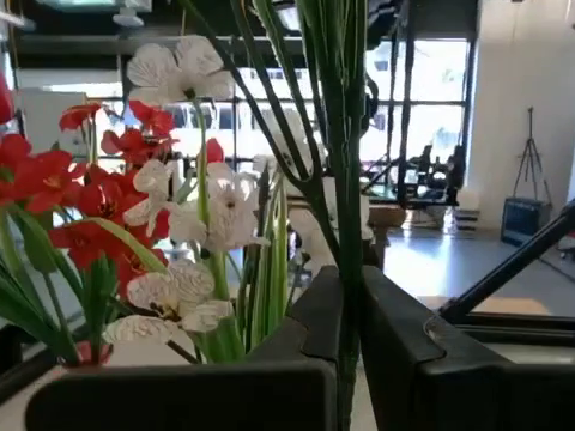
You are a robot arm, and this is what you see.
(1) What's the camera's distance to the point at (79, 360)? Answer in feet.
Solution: 1.1 ft from the camera.
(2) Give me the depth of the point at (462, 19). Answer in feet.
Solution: That's 14.6 ft.
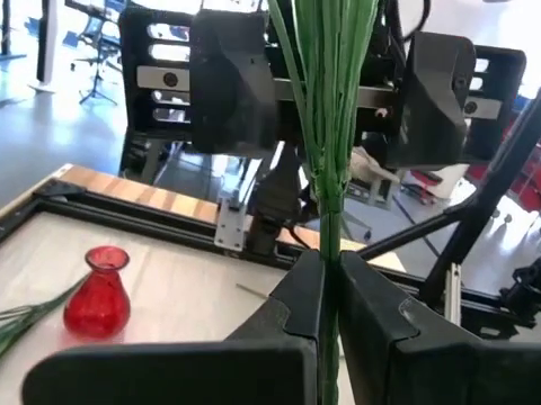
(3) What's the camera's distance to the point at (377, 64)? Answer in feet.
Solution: 0.6 ft from the camera.
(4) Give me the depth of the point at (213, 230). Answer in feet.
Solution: That's 2.3 ft.
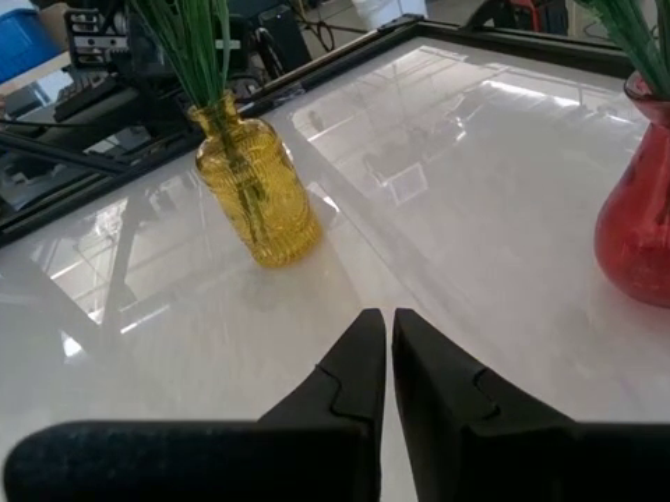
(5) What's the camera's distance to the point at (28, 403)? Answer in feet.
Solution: 1.1 ft from the camera.
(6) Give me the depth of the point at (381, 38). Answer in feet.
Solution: That's 2.4 ft.
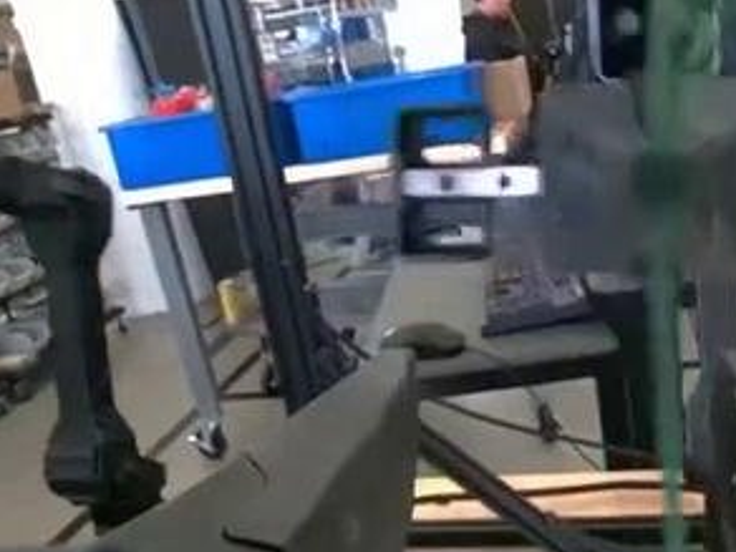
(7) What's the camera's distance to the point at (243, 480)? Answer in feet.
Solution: 0.2 ft from the camera.
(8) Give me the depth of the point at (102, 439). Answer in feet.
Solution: That's 2.7 ft.
